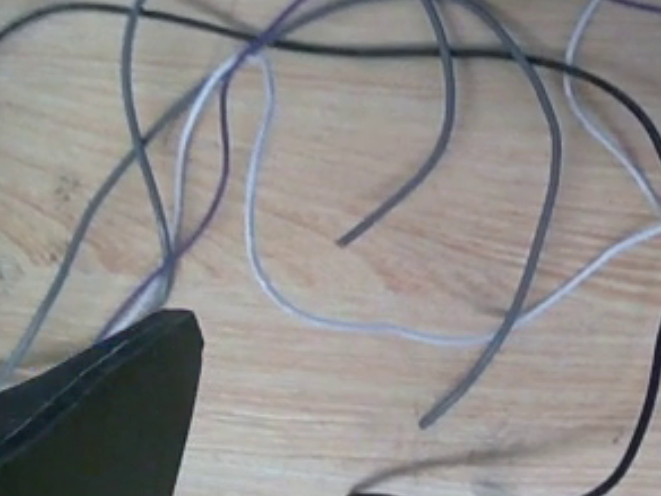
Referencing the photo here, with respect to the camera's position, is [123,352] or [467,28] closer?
[123,352]

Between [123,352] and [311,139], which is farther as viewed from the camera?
[311,139]

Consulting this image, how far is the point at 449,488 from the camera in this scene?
25.9 cm

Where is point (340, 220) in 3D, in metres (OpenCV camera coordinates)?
(0.004, -0.008, 0.271)

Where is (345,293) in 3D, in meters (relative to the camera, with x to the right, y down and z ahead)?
(0.005, 0.013, 0.270)

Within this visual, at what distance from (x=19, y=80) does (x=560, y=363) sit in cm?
19.7

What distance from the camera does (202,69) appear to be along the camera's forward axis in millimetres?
287

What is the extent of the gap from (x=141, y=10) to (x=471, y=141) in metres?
0.11

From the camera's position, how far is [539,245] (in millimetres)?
250

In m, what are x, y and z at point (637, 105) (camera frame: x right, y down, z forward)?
(0.085, -0.040, 0.238)

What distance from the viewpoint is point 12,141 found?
0.31 meters

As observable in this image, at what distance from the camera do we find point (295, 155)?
0.28 metres

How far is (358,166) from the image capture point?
27.0cm

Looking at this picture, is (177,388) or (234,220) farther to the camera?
(234,220)

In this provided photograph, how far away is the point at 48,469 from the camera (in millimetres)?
104

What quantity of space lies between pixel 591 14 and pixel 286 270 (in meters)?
0.12

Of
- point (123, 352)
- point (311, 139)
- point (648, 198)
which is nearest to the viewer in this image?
point (123, 352)

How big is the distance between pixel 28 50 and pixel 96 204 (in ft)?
0.19

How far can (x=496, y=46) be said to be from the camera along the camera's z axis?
0.26 metres

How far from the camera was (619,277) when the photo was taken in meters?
0.24

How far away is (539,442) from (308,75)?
0.425ft

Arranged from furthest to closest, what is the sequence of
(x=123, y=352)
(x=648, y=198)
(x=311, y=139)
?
(x=311, y=139) > (x=648, y=198) > (x=123, y=352)

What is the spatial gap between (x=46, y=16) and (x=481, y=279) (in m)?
0.17
